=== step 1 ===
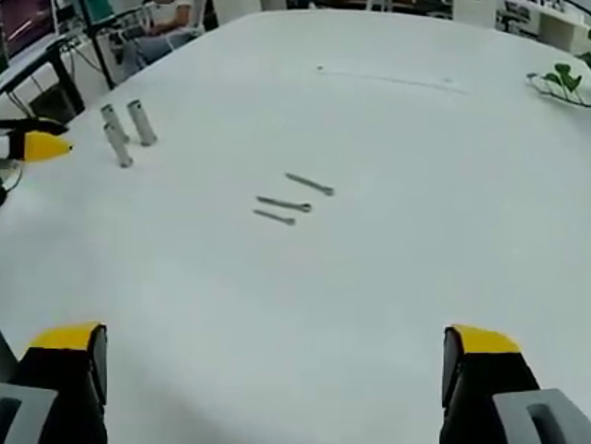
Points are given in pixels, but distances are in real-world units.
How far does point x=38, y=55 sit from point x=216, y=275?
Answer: Approximately 0.676 m.
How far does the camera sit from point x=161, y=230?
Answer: 0.270 m or so.
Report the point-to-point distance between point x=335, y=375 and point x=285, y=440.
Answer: Looks like 0.052 m.
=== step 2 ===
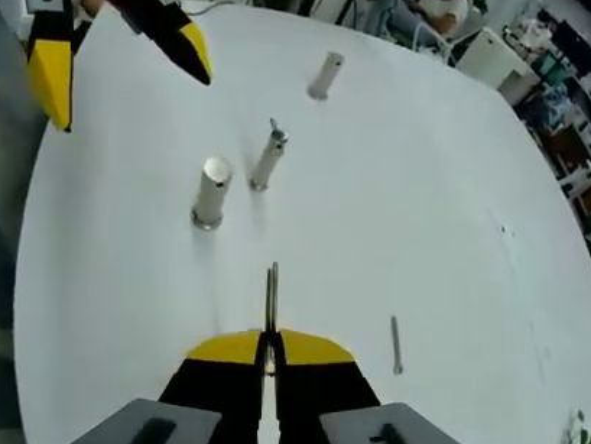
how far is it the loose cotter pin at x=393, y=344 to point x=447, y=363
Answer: Best guess: 0.075 m.
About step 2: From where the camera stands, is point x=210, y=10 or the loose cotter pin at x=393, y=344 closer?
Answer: The nearer one is the loose cotter pin at x=393, y=344.
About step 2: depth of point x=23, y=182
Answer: It's roughly 0.193 m from the lens.
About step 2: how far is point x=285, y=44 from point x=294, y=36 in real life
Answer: It comes to 0.040 m.
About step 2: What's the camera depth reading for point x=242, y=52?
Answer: Maybe 0.366 m.
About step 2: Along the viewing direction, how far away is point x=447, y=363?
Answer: It's roughly 0.255 m from the lens.
